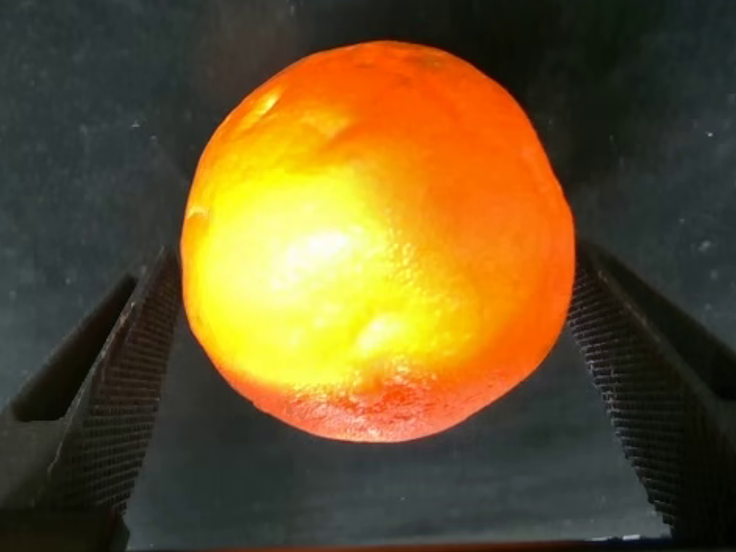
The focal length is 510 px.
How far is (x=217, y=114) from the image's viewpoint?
0.364ft

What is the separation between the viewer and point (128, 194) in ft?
0.396

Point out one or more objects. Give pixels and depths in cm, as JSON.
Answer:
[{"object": "orange", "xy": [378, 235], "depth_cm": 6.3}]

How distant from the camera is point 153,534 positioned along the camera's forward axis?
0.779ft

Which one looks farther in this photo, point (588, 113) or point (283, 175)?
point (588, 113)

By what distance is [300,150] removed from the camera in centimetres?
6.7

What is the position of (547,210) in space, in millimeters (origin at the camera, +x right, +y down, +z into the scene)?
(26, -9, 75)

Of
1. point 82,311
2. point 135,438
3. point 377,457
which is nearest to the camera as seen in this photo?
point 135,438

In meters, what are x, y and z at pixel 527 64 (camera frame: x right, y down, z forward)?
(0.034, -0.046, 0.112)

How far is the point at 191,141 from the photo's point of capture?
0.114 meters

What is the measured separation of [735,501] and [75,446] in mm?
91

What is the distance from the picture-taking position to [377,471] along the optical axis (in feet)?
0.719

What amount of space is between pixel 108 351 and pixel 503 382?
0.065 metres

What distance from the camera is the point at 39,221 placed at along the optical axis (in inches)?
4.81

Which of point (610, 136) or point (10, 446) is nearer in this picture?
point (10, 446)

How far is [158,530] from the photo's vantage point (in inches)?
9.31

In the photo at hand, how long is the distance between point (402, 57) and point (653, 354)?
63 mm
